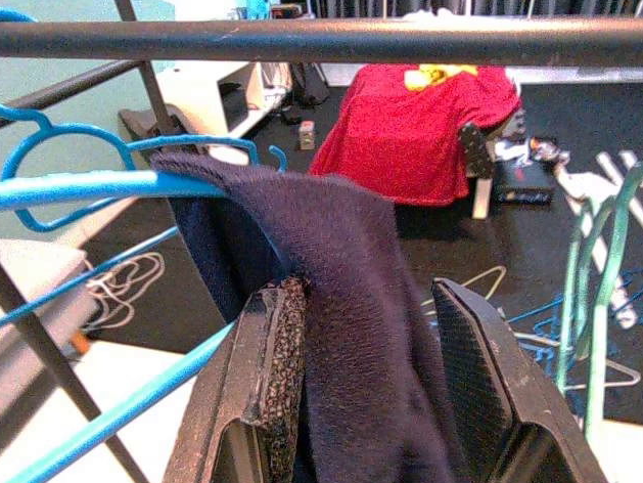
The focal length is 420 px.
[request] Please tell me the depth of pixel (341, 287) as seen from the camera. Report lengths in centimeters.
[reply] Estimated at 10.5 cm.
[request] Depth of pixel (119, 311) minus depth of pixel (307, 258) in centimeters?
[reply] It's 118.4 cm deeper.
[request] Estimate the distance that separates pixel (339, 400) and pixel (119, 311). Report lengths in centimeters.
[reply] Approximately 135.2 cm.
